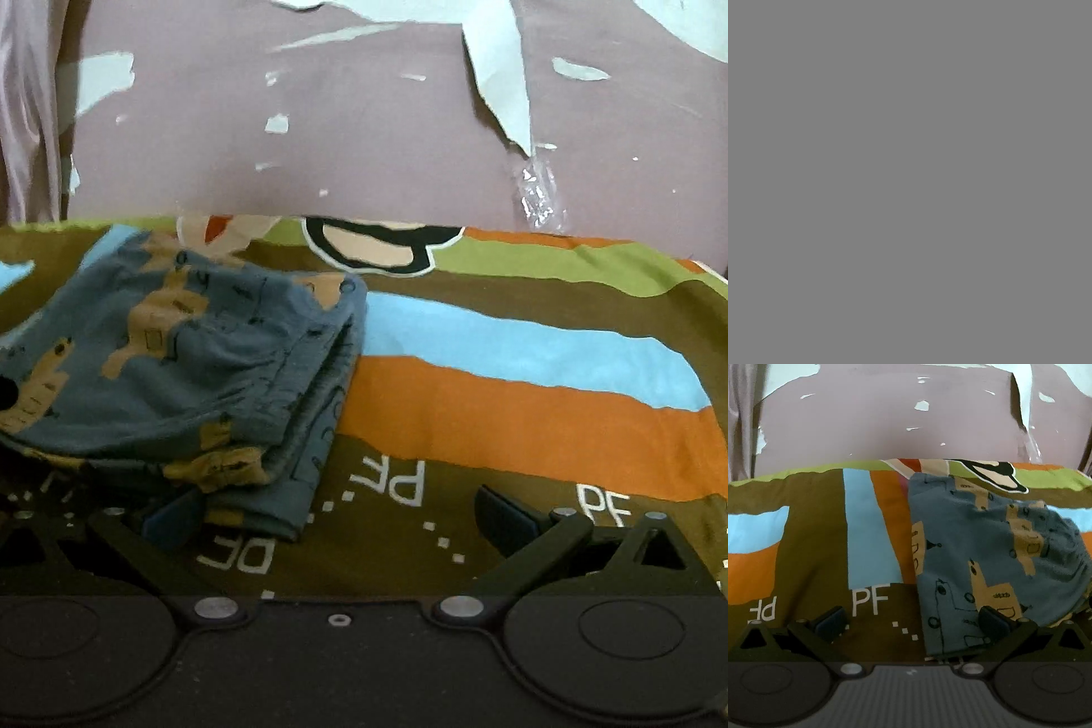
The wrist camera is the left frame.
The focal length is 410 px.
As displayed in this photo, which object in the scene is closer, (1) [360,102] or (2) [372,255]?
(2) [372,255]

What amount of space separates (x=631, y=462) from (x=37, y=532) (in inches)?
9.77

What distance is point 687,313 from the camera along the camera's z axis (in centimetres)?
27.0

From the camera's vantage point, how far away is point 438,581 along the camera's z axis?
14.0cm

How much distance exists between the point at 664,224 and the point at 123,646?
0.580 m

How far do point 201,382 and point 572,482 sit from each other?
0.186m

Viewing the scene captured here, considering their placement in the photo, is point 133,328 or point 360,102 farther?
point 360,102

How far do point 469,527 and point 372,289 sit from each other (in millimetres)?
190

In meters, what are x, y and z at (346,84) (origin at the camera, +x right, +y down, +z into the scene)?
(-0.015, -0.305, 0.384)

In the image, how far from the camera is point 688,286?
278 mm

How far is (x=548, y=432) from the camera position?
0.207 metres

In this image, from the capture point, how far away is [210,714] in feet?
0.104

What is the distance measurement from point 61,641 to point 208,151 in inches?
20.81

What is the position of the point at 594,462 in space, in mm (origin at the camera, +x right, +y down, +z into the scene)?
(121, 49, 191)

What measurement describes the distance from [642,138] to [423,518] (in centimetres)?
47.6

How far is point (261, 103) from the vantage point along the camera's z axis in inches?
15.98

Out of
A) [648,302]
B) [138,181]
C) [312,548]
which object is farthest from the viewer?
[138,181]

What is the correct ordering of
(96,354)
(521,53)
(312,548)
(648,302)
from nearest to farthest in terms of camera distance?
(312,548), (96,354), (648,302), (521,53)

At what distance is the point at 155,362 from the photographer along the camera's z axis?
0.655 feet

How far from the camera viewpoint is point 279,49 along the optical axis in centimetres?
36.6

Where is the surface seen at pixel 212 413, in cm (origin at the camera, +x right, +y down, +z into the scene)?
(-6.2, 2.0, 16.3)

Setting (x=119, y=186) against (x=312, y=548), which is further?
(x=119, y=186)

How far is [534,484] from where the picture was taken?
182 millimetres
